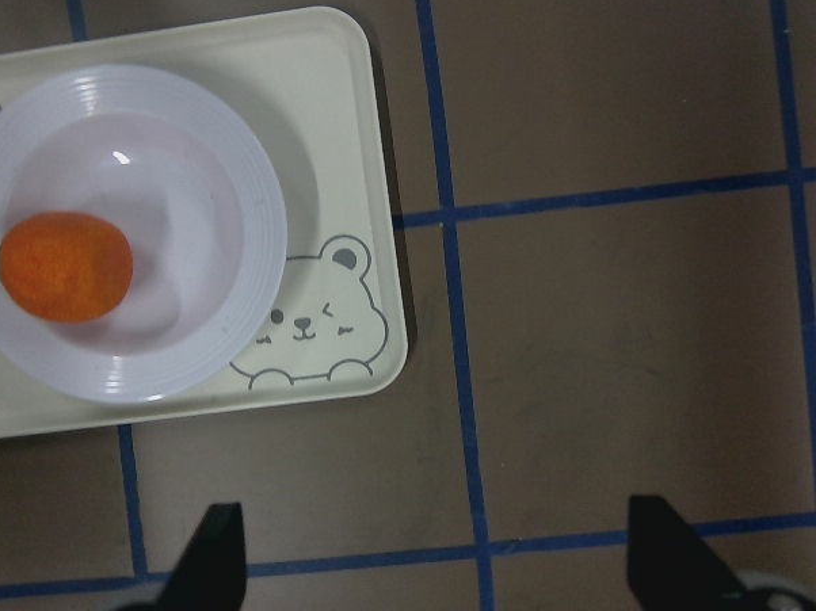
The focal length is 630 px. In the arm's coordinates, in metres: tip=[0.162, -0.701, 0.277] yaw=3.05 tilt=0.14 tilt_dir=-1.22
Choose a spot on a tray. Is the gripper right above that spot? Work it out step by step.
Tray: at (293, 69)
Where the gripper would land: (428, 382)
Gap right in the image ≈ -0.088 m
Gap up in the image ≈ 0.217 m
Image right, in the arm's axes = (cos(yaw), sin(yaw)) = (cos(3.05), sin(3.05)) = (-0.996, 0.091)
Image up, in the arm's axes = (-sin(yaw), cos(yaw)) = (-0.091, -0.996)
Move = gap right × image right + gap up × image up = -0.088 × (-0.996, 0.091) + 0.217 × (-0.091, -0.996) = (0.068, -0.224) m
Goal = tip + move = (0.162, -0.701) + (0.068, -0.224) = (0.230, -0.925) m
Length of the move = √(0.068² + (-0.224)²) = 0.234 m
Lined up (within 0.02 m)? 0.234 ≥ 0.02, so no
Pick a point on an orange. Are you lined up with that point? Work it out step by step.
Orange: at (64, 259)
Where the gripper would land: (428, 382)
Gap right in the image ≈ -0.221 m
Gap up in the image ≈ 0.085 m
Image right, in the arm's axes = (cos(yaw), sin(yaw)) = (cos(3.05), sin(3.05)) = (-0.996, 0.091)
Image up, in the arm's axes = (-sin(yaw), cos(yaw)) = (-0.091, -0.996)
Move = gap right × image right + gap up × image up = -0.221 × (-0.996, 0.091) + 0.085 × (-0.091, -0.996) = (0.212, -0.105) m
Goal = tip + move = (0.162, -0.701) + (0.212, -0.105) = (0.374, -0.806) m
Length of the move = √(0.212² + (-0.105)²) = 0.237 m
Lined up (within 0.02 m)? 0.237 ≥ 0.02, so no
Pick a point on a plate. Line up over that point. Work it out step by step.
Plate: at (128, 144)
Where the gripper would land: (428, 382)
Gap right in the image ≈ -0.205 m
Gap up in the image ≈ 0.169 m
Image right, in the arm's axes = (cos(yaw), sin(yaw)) = (cos(3.05), sin(3.05)) = (-0.996, 0.091)
Image up, in the arm's axes = (-sin(yaw), cos(yaw)) = (-0.091, -0.996)
Move = gap right × image right + gap up × image up = -0.205 × (-0.996, 0.091) + 0.169 × (-0.091, -0.996) = (0.189, -0.187) m
Goal = tip + move = (0.162, -0.701) + (0.189, -0.187) = (0.351, -0.888) m
Length of the move = √(0.189² + (-0.187)²) = 0.266 m
Lined up to begin with (within 0.02 m)? 0.266 ≥ 0.02, so no
